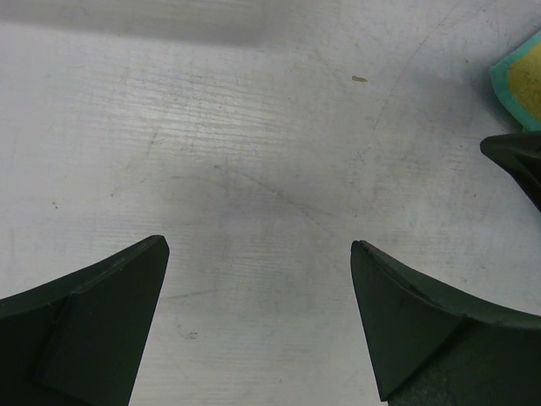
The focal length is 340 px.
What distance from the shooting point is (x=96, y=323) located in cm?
9.1

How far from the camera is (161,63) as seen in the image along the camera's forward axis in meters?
0.231

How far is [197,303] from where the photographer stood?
0.847 ft

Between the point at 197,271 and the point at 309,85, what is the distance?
0.160 m

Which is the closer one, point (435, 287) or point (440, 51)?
point (435, 287)

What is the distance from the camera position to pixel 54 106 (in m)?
0.224

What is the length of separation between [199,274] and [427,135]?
20.7 cm

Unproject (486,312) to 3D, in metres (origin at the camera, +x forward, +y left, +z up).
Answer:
(0.072, -0.046, -0.023)

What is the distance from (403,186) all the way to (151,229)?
197 millimetres

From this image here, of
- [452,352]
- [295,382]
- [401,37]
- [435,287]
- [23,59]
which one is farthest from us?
[295,382]

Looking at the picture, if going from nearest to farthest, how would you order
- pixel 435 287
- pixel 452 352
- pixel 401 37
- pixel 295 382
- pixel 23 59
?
pixel 452 352
pixel 435 287
pixel 23 59
pixel 401 37
pixel 295 382

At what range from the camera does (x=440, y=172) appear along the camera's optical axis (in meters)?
0.277

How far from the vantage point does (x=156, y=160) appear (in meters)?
0.239

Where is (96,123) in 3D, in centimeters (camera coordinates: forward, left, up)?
(22.9, 11.7, 5.4)

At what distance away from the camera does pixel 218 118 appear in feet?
0.794

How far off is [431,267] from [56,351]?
11.10 inches

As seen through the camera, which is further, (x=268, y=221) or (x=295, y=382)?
(x=295, y=382)

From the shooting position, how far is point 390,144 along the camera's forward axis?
0.266 meters

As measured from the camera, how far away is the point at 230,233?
0.836 ft

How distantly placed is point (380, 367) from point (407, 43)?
237 millimetres

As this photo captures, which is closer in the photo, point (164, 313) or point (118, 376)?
point (118, 376)

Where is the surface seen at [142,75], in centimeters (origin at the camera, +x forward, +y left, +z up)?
(23.0, 8.6, 8.6)
